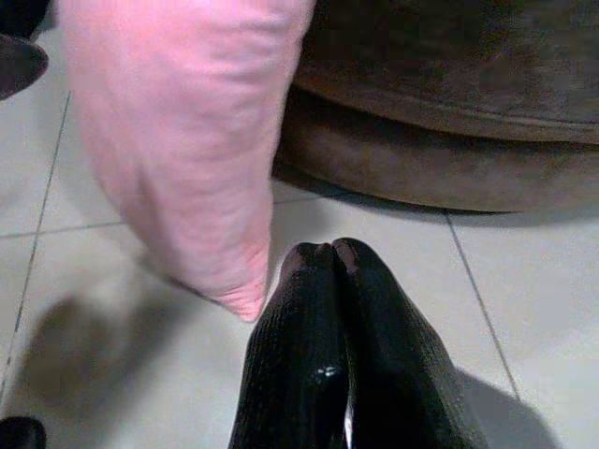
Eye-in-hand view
Prompt: What's the camera's distance to the surface at (64, 197)?
Response: 58.2 centimeters

Prompt: Range to the surface at (253, 249)?
Response: 39.3 centimeters

Prompt: What's the camera's distance to the surface at (456, 307)?
Response: 50.8 centimeters

Prompt: Depth of the surface at (53, 358) from the viewer?
Response: 47.5 centimeters

Prompt: Find the depth of the surface at (158, 435).
Response: 43.5 centimeters

Prompt: Tell me the distance between the camera and the surface at (162, 102).
Response: 24.5 centimeters

Prompt: If I'm looking through this camera, how far away is the surface at (165, 240)?
Response: 36.3 centimeters

